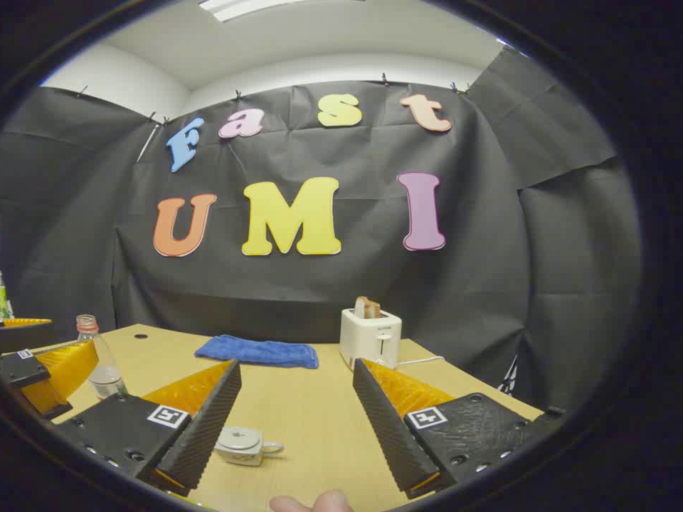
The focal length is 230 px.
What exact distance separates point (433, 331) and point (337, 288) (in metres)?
0.399

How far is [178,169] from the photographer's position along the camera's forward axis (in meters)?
0.839

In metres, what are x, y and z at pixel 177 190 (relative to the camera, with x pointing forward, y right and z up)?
(0.813, -0.746, 0.365)

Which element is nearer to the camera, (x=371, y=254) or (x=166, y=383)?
(x=166, y=383)

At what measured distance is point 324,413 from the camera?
1.079 ft

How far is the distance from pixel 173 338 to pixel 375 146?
1139 mm

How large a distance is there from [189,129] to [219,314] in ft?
3.880

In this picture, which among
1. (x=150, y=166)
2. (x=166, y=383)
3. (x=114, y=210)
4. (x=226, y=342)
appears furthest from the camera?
(x=150, y=166)

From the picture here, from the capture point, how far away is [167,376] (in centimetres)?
34.4

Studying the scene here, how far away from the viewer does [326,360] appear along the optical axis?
61.3 centimetres

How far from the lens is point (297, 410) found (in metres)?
0.332

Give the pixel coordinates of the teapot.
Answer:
(243,445)

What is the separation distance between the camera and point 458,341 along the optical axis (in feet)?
2.307

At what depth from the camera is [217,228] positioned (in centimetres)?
77.6

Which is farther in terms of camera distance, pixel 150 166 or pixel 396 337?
pixel 150 166

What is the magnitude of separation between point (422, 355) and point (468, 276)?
1.127 feet

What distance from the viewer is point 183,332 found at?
71.1cm

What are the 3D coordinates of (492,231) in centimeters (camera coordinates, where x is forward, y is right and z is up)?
(71.0, 57.6, 10.6)
